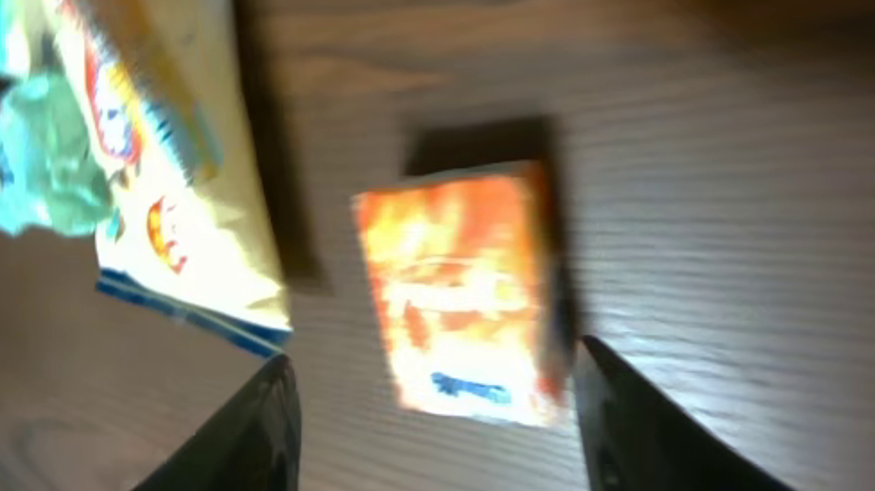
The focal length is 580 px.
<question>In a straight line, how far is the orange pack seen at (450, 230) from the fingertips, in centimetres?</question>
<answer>6.3 cm.</answer>
